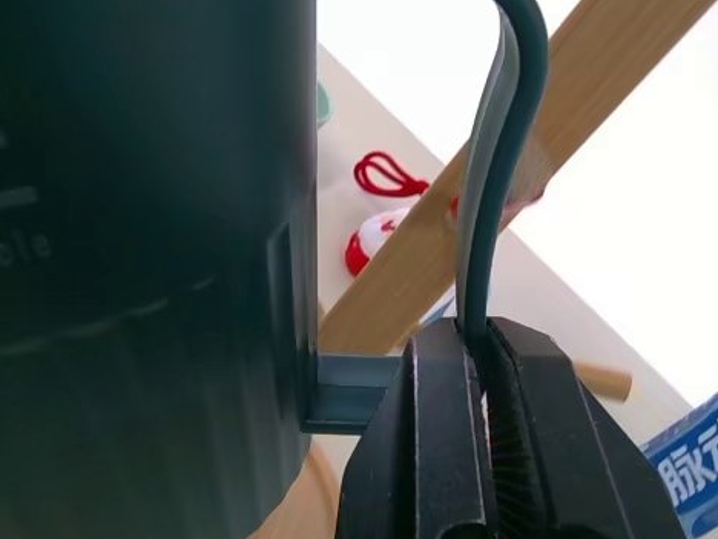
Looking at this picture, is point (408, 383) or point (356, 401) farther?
point (356, 401)

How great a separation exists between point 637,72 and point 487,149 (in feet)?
0.34

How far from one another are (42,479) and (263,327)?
3.4cm

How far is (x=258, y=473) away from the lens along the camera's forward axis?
0.10 m

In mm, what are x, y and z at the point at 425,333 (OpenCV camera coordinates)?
(10, 9, 85)

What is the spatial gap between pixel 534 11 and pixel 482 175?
0.02 metres

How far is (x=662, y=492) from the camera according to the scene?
6.1 centimetres

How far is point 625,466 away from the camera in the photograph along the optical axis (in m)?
0.06

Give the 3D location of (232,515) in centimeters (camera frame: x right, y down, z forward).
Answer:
(-2.2, 4.4, 10.6)

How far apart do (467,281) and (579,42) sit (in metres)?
0.10

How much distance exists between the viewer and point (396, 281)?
0.20 m

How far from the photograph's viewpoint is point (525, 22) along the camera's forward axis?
68mm

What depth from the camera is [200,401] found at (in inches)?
3.16

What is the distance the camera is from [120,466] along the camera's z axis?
0.263 ft

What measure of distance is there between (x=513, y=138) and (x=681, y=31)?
0.11 m

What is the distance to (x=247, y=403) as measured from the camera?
8.7 cm

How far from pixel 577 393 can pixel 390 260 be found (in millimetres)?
130

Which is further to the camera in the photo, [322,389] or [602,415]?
[322,389]

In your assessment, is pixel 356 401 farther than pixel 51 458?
Yes

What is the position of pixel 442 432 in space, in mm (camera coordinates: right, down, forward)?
(9, 18, 66)

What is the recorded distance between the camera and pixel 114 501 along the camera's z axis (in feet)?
0.28
